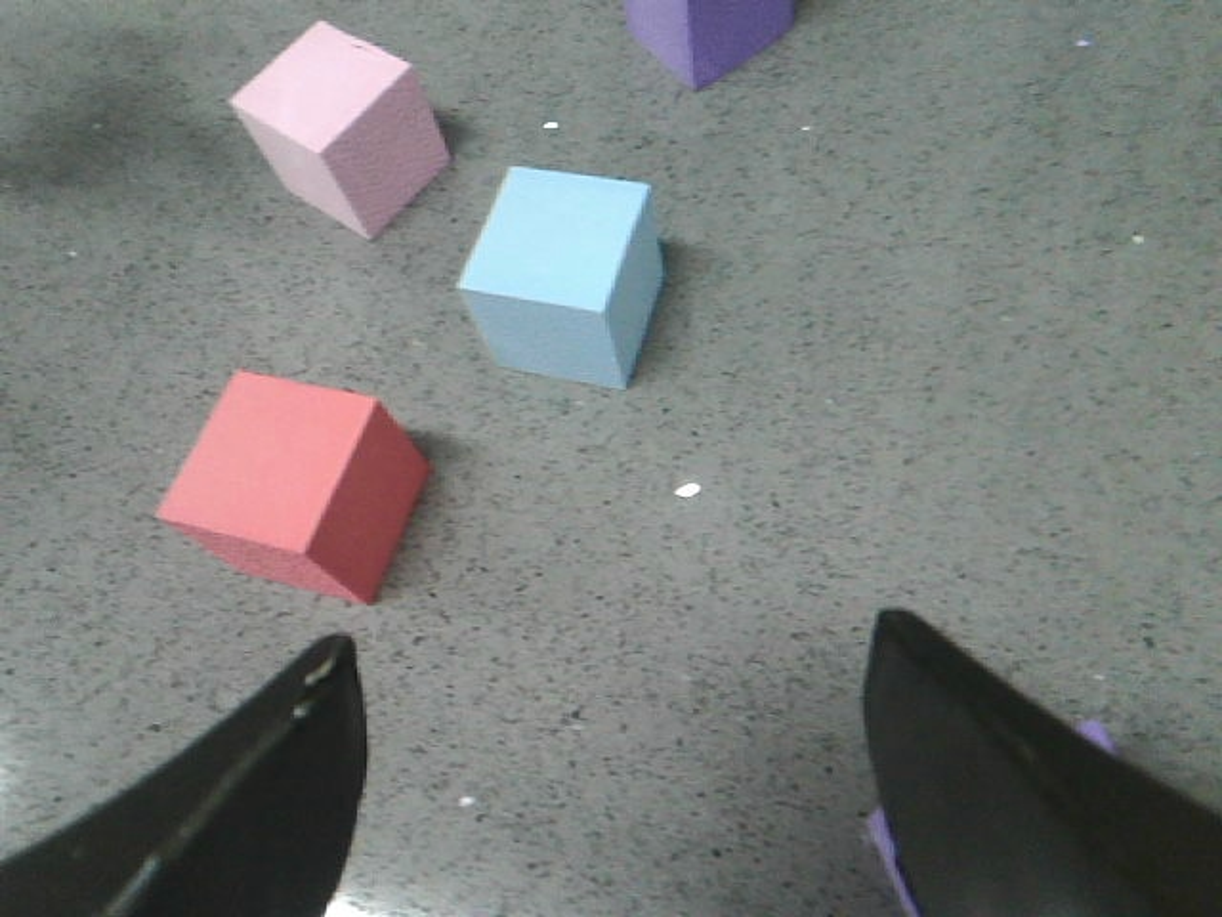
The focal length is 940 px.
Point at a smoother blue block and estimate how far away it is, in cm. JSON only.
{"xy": [562, 277], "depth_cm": 34.7}
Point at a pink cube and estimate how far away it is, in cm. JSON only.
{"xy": [337, 113], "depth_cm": 41.0}
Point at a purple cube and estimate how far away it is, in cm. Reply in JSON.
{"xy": [701, 39], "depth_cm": 43.9}
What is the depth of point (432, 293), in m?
0.433
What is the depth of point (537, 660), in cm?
34.8
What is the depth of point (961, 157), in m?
0.422
